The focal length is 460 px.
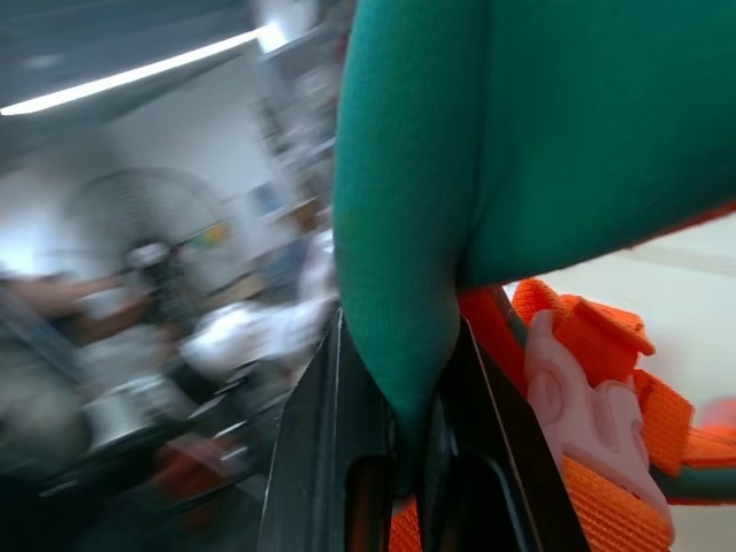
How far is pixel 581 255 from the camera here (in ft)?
0.197

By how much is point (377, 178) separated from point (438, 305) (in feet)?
0.061

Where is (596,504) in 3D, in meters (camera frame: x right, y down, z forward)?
(0.044, 0.043, 0.084)

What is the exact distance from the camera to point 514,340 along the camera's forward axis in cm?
10.4

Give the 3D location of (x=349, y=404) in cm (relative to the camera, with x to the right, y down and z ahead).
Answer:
(-0.2, 1.7, 5.8)

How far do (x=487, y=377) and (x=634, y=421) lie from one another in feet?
0.201

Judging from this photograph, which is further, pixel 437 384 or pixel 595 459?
pixel 595 459

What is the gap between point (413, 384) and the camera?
0.203ft

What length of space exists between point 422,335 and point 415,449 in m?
0.018

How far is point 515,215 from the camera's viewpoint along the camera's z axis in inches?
2.37

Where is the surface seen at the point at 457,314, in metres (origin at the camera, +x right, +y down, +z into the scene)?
(0.014, 0.006, 0.065)

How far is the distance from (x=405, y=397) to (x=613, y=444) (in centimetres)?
6.1

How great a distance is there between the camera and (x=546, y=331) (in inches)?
4.31

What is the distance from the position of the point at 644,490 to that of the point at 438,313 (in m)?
0.067

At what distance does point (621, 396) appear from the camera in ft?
0.345

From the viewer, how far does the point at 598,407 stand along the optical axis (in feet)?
0.333

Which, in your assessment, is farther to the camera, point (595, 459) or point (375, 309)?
point (595, 459)

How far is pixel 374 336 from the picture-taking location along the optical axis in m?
0.060

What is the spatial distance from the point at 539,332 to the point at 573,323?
0.042 ft

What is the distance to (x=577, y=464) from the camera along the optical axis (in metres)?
0.090

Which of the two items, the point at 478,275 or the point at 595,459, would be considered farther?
the point at 595,459
